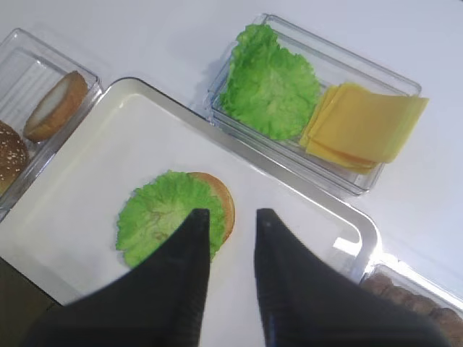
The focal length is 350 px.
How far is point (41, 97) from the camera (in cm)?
46.0
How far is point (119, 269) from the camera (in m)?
0.40
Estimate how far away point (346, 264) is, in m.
0.39
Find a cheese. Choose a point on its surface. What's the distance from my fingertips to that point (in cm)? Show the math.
Where the fingertips would meet: at (232, 234), depth ≈ 12.2 cm
Cheese: at (365, 126), depth ≈ 38.0 cm
Forward = object depth - fingertip depth = 38.0 - 12.2 = 25.8 cm
Right of the fingertips ≈ 14.2 cm
Down from the fingertips ≈ -6.4 cm
Straight-line distance = sqrt(forward^2 + right^2 + down^2) = sqrt(25.8^2 + 14.2^2 + (-6.4)^2) = 30.1 cm
